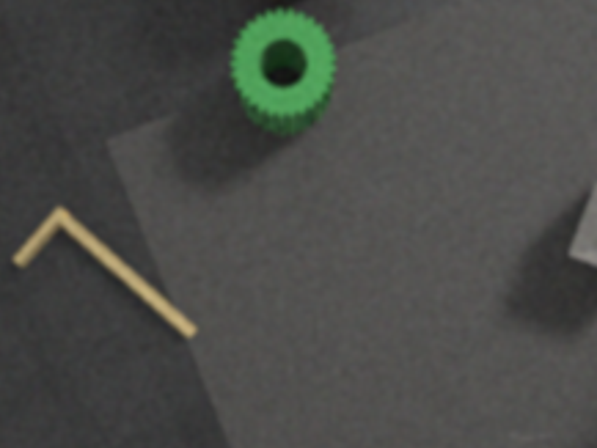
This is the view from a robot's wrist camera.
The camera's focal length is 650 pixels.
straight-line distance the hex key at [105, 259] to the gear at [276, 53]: 3.2 in
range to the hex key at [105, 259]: 8.1 in
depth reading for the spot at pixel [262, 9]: 8.5 in
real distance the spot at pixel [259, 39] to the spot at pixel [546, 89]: 3.6 in
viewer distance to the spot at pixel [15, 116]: 8.4 in
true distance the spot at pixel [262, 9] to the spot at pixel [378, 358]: 4.5 in
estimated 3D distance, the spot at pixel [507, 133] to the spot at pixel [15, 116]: 6.0 in
